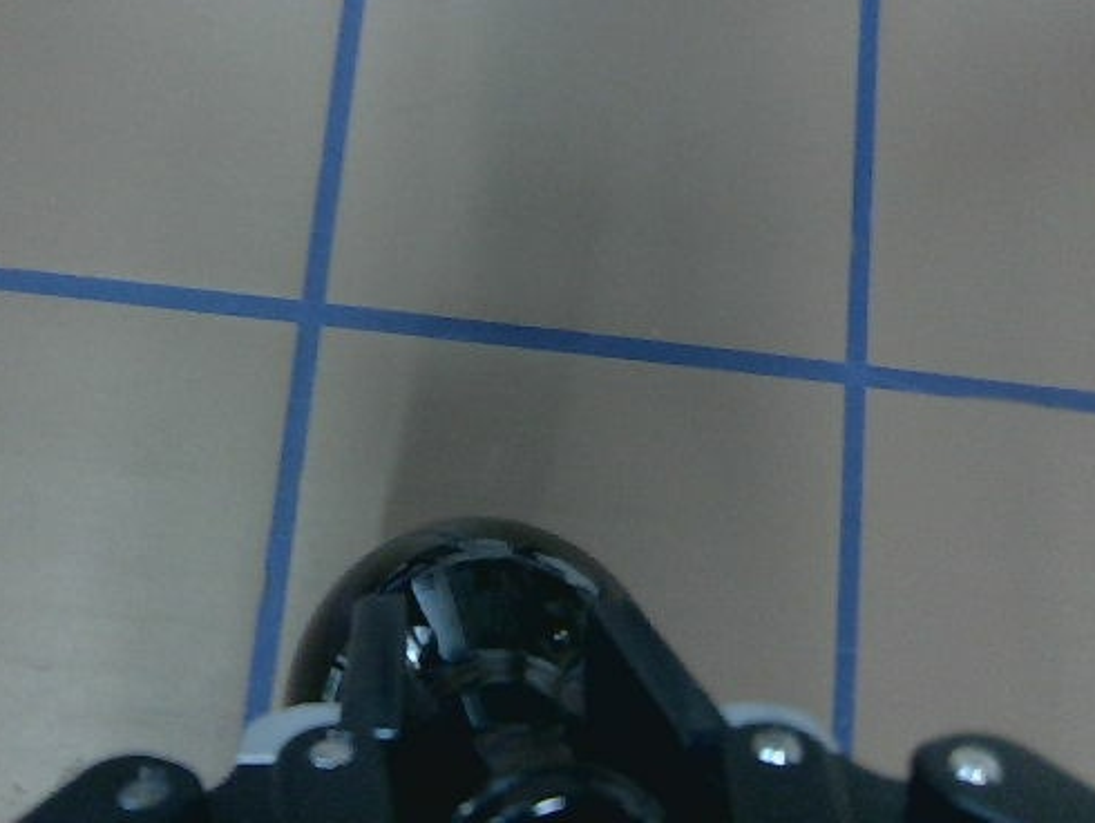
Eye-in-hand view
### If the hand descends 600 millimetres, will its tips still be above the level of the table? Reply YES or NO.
NO

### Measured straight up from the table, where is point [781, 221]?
0 millimetres

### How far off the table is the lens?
434 millimetres

